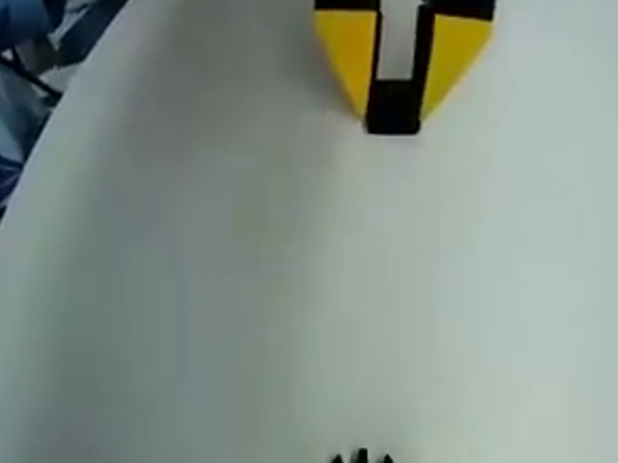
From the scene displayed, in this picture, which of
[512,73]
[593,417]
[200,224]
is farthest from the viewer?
[512,73]

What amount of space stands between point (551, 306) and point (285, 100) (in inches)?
5.01

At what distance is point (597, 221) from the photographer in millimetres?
143

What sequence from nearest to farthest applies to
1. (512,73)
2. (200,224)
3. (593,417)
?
(593,417) < (200,224) < (512,73)

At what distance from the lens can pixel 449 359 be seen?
125 mm

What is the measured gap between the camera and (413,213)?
0.489ft

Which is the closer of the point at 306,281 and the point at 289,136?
the point at 306,281

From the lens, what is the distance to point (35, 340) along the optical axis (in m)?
0.142

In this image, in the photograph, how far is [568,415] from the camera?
11.2 cm

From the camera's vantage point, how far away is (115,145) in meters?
0.180

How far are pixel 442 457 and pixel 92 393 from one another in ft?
0.377

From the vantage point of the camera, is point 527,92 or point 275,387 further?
point 527,92

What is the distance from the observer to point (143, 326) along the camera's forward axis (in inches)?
5.50

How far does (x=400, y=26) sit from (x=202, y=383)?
178 mm

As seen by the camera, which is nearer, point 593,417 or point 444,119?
point 593,417

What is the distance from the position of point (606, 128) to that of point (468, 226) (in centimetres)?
9.1

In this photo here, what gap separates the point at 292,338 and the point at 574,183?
121mm

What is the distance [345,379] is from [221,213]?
0.072 metres

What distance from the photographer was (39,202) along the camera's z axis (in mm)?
172

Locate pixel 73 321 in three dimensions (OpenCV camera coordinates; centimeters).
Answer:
(-8.6, 2.8, 14.4)

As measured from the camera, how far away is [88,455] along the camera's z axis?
12.1cm

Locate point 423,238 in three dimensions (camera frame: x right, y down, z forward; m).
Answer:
(0.037, 0.002, 0.144)

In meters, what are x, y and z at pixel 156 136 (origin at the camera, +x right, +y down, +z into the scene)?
(-0.064, -0.042, 0.178)
